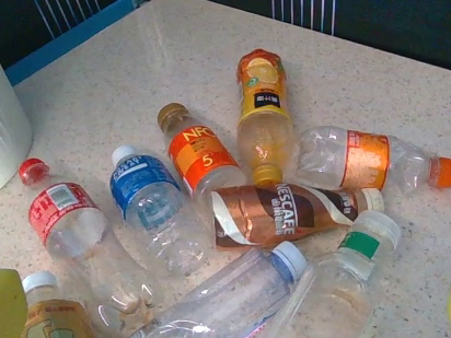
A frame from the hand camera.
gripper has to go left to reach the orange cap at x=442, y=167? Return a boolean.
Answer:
False
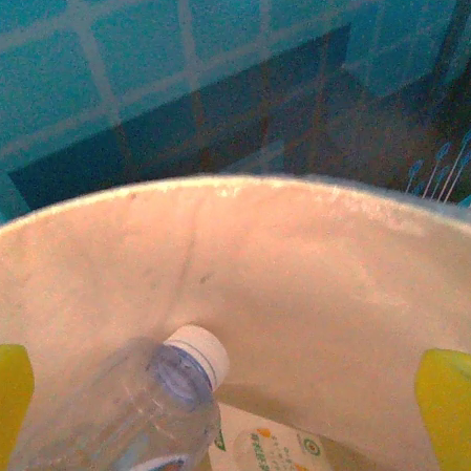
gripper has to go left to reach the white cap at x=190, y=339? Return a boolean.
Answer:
True
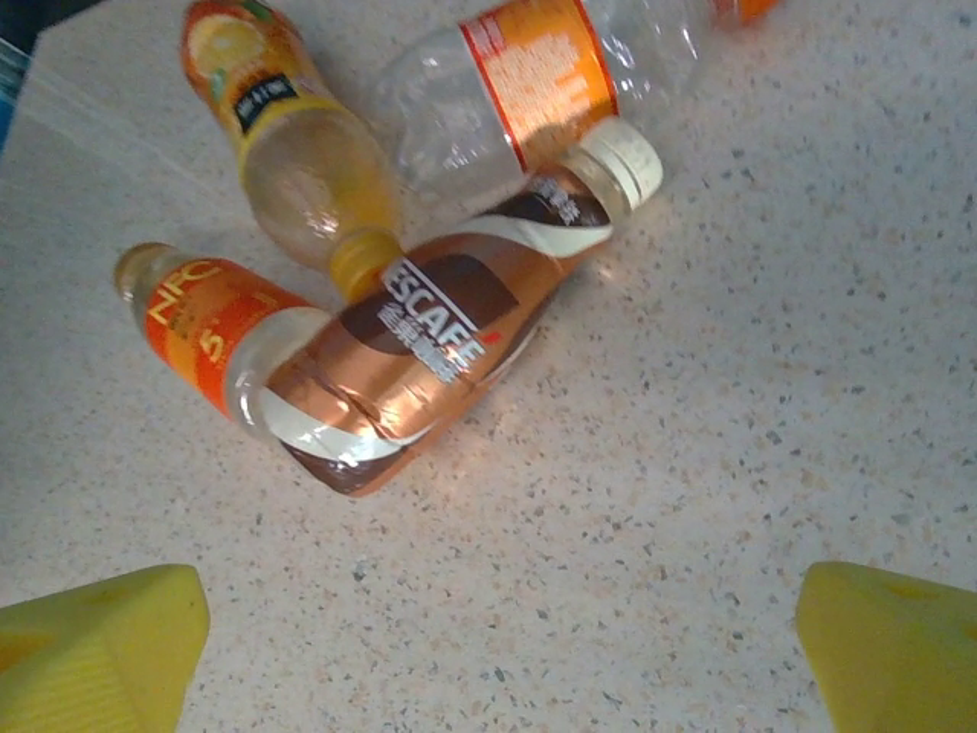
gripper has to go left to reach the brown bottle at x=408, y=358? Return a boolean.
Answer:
True
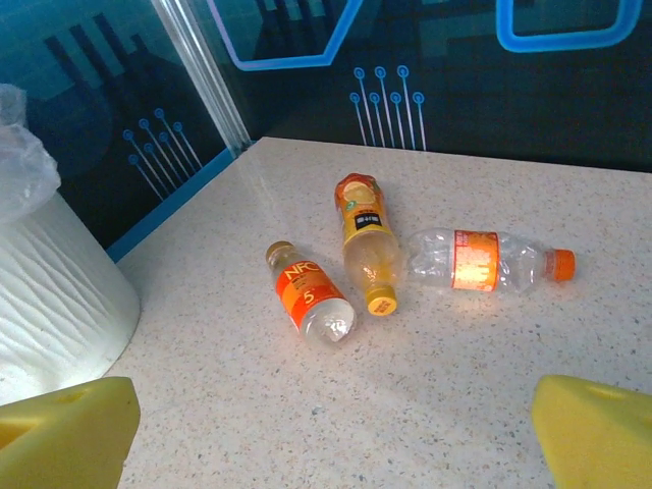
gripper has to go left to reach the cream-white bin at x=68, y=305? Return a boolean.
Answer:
True
